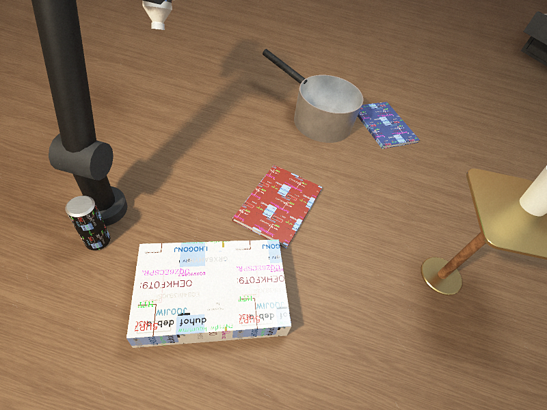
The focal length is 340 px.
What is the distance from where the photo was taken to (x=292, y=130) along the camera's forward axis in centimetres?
110.4

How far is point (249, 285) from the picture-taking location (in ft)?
2.279

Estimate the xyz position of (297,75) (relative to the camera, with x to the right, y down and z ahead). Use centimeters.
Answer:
(7.7, -41.0, 109.1)

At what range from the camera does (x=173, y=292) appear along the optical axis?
2.189ft

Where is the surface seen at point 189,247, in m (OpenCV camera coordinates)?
(-0.179, 0.091, 0.731)

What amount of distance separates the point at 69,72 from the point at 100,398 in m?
0.555

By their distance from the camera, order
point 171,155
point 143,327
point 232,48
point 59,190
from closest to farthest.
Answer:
point 143,327 → point 59,190 → point 171,155 → point 232,48

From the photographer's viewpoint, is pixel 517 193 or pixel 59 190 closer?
pixel 517 193

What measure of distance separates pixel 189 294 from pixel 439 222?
68.7 cm

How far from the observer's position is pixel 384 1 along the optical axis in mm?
1883

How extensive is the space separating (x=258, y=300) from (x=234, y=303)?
0.047m

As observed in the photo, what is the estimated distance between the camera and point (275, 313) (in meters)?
0.666

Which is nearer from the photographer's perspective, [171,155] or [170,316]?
[170,316]

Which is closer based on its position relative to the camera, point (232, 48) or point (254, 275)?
point (254, 275)

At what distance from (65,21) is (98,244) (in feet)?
1.421

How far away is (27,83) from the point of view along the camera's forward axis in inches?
42.67

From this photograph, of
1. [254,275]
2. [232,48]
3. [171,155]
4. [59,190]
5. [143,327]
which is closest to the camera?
[143,327]

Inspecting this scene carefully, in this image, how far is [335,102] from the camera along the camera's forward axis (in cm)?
118.1

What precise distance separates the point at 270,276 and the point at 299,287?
0.094m

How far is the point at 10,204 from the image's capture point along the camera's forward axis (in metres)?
0.809

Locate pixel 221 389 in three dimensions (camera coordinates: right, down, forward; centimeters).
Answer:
(-9.4, 33.6, 62.6)

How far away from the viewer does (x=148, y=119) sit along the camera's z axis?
105.0 centimetres

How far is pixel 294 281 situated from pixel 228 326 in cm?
19.7
